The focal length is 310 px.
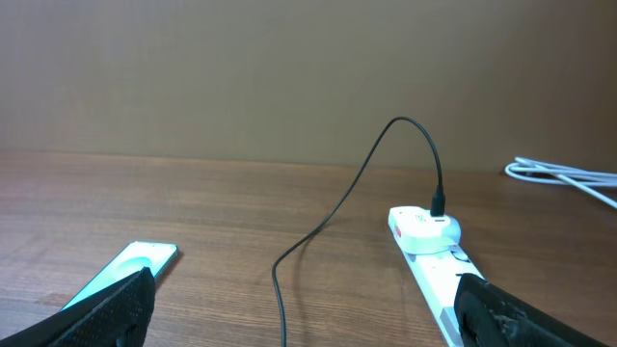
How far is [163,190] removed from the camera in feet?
1.786

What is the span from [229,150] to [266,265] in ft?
1.141

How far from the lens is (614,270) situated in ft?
1.210

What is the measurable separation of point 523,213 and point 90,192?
0.716 meters

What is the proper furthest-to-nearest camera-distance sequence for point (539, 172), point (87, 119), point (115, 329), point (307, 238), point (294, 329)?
point (87, 119)
point (539, 172)
point (307, 238)
point (294, 329)
point (115, 329)

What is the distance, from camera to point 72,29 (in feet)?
1.932

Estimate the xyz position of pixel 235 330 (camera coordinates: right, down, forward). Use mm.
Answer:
(-66, 149, 294)

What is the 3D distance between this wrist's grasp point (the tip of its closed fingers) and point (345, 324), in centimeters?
23.7

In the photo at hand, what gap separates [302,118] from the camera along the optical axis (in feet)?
2.020

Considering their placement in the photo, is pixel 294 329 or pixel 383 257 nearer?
pixel 294 329

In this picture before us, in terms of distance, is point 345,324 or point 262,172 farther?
point 262,172

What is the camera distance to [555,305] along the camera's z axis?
1.057 feet

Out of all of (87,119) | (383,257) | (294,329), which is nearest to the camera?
(294,329)

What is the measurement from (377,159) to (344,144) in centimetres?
7.5

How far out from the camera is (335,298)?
33.0 cm

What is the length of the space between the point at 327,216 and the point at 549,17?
479 mm

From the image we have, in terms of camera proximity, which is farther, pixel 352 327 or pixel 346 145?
pixel 346 145

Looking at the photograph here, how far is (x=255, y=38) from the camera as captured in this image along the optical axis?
560 mm

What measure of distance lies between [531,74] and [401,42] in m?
0.232

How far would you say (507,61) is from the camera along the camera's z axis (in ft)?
1.744

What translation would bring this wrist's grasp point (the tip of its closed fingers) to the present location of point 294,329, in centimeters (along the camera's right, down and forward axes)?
(-1.0, 11.4, 20.1)

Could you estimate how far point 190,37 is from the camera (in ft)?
1.876

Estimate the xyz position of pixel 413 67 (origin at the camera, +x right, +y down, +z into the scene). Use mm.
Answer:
(191, -186, 554)

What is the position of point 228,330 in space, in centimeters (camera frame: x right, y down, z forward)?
(-7.3, 14.9, 29.4)

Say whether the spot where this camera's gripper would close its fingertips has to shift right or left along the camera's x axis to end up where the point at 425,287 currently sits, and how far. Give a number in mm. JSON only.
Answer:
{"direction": "right", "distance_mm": 127}

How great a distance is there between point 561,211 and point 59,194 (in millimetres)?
828

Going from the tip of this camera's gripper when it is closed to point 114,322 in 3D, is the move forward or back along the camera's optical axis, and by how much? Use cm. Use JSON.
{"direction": "back", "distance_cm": 1.9}
